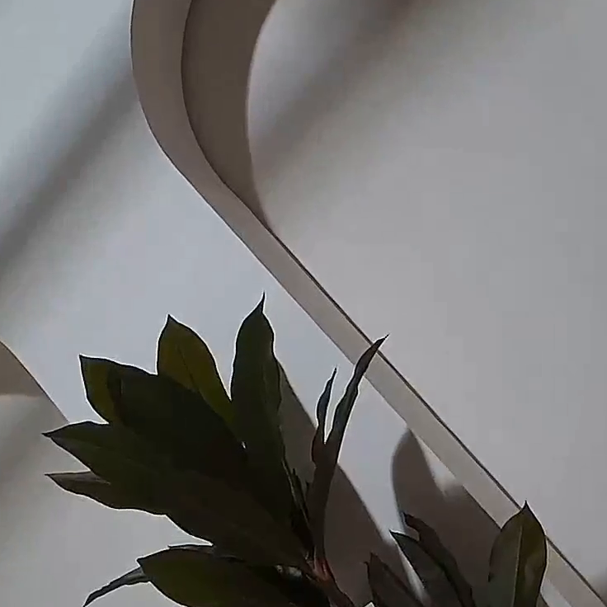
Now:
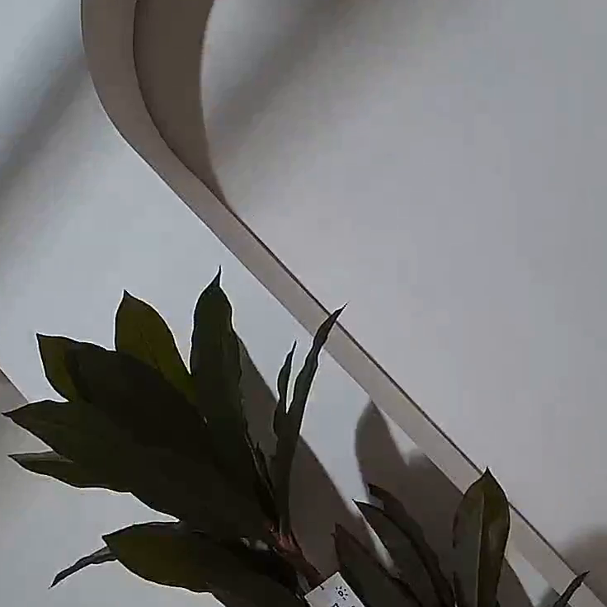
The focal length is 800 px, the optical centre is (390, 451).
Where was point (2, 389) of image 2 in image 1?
[42, 407]
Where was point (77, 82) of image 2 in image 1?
[126, 104]
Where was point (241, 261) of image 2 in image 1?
[285, 289]
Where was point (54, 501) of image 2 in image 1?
[90, 521]
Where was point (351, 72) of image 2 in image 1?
[397, 101]
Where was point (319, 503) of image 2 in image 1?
[354, 532]
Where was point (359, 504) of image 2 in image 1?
[393, 533]
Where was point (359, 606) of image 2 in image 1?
out of view
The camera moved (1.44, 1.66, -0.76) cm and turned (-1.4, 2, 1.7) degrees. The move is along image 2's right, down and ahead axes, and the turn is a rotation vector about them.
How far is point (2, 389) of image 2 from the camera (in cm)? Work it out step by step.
Same point in image 1: (42, 407)
Lens distortion: too large to triangulate
Depth: about 170.0 cm
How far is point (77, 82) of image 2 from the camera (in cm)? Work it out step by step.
Same point in image 1: (126, 104)
Lens distortion: too large to triangulate
Depth: about 136.8 cm
